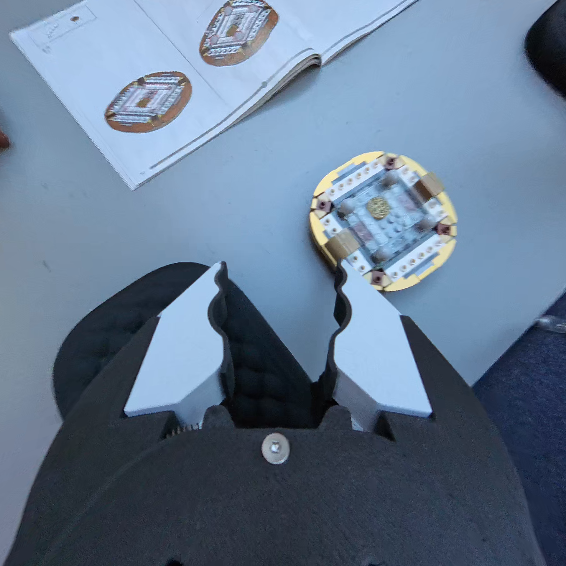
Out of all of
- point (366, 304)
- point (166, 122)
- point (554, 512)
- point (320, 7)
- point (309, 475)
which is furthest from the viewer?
point (320, 7)

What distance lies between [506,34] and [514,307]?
0.260m

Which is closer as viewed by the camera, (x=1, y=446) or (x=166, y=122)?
(x=1, y=446)

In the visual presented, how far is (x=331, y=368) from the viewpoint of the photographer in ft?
0.238

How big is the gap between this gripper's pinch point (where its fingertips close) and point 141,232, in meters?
0.109

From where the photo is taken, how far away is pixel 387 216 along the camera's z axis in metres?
0.167

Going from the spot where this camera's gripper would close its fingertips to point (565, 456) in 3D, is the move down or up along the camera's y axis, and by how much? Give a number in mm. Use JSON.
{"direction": "down", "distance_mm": 110}

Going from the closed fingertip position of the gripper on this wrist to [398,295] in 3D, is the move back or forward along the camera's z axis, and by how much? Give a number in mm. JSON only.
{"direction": "forward", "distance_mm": 25}

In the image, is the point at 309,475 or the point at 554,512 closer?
the point at 309,475

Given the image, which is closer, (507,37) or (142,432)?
(142,432)

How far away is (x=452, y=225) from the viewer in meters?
0.168

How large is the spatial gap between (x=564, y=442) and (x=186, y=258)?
0.840ft

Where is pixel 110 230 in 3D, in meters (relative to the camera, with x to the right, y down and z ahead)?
(-0.126, -0.038, 0.174)

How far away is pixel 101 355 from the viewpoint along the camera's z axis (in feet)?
0.461

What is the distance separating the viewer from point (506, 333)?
0.580ft

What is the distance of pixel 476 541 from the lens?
39 mm

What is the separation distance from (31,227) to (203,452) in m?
0.217

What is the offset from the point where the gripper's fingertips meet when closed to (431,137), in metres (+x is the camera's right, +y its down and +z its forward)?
(0.127, -0.110, 0.050)

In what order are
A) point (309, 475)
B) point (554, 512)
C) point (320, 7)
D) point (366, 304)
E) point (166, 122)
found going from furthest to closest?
point (320, 7) → point (166, 122) → point (554, 512) → point (366, 304) → point (309, 475)

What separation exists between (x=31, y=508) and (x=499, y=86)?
0.370m

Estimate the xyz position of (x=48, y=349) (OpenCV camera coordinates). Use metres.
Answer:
(-0.155, 0.044, 0.157)

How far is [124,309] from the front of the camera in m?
0.147

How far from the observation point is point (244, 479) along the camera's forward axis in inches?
1.80

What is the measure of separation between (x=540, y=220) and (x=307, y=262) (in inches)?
7.73

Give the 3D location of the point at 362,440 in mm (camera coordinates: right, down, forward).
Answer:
(17, 34, 51)

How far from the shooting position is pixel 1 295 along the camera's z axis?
0.161 metres

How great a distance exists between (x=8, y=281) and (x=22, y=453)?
111 millimetres
